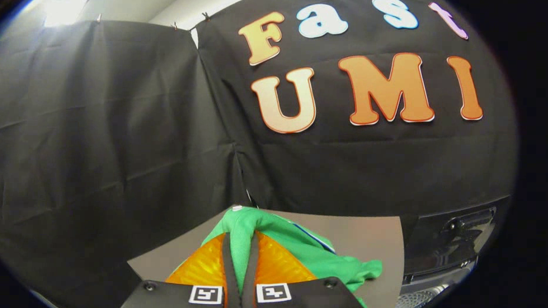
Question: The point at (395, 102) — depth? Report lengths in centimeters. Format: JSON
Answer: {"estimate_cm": 66.3}

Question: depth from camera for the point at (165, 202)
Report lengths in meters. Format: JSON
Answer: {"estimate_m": 0.809}

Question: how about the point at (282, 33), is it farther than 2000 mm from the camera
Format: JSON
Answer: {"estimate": false}

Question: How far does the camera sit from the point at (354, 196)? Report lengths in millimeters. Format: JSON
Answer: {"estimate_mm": 882}

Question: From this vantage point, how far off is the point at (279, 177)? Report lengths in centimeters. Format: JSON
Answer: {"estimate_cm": 111.5}

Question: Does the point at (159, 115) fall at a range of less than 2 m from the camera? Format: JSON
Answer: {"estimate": true}

